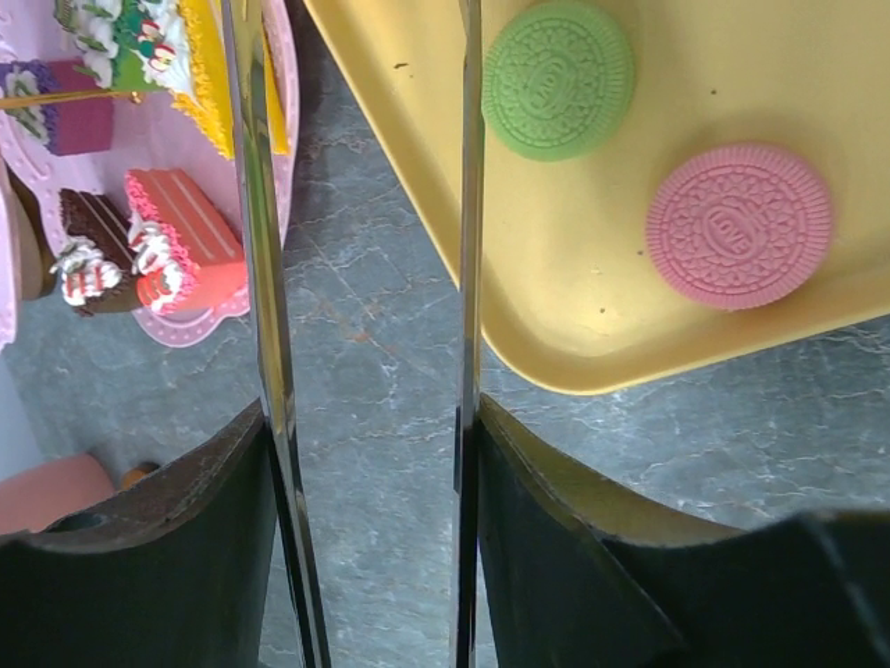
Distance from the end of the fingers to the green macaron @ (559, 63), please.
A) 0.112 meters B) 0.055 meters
A)
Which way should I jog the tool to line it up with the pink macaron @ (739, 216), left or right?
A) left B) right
B)
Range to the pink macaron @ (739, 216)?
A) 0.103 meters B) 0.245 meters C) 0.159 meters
C)
